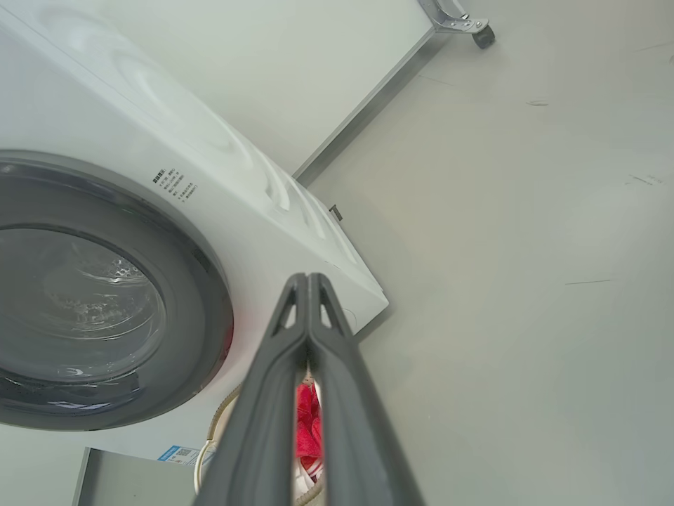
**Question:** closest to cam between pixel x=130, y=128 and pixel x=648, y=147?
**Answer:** pixel x=130, y=128

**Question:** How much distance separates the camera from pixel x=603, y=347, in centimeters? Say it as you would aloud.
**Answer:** forty-two centimetres

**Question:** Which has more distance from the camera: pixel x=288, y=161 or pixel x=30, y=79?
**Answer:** pixel x=288, y=161

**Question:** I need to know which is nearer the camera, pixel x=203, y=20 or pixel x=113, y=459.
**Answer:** pixel x=203, y=20

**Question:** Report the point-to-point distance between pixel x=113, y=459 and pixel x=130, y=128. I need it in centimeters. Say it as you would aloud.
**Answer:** one hundred twenty-one centimetres

